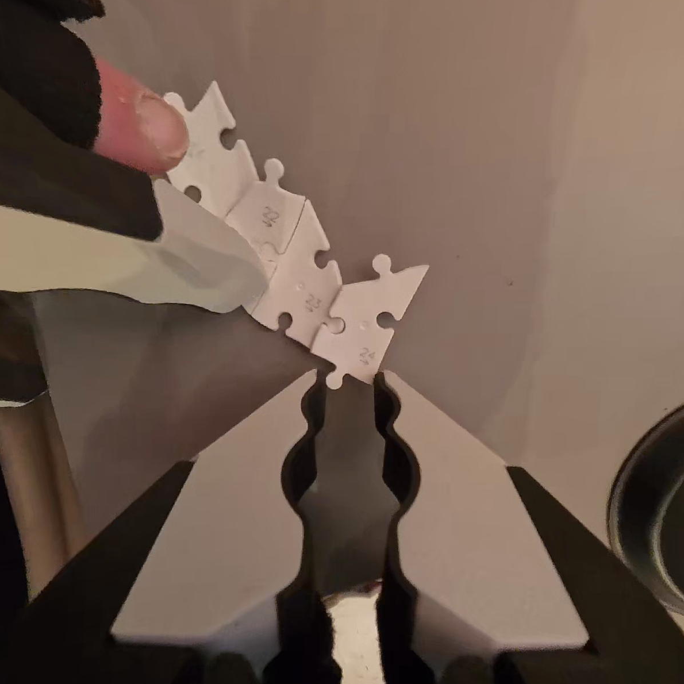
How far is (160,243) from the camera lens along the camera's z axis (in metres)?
0.10

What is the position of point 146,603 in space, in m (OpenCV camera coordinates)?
(-0.028, 0.038, 0.062)

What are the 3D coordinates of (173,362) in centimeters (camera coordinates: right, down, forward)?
(-6.0, 0.9, 16.7)

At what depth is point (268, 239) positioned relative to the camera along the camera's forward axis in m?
0.15

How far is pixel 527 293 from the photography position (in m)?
0.15

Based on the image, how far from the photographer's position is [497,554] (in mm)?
70

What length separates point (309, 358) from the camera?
0.16 meters

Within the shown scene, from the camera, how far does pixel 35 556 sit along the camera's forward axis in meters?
0.20

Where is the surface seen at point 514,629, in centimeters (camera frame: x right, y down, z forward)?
(2.4, 4.0, 5.8)

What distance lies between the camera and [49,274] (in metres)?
0.10

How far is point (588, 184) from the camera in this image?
0.14 metres

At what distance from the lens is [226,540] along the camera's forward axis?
0.07 metres
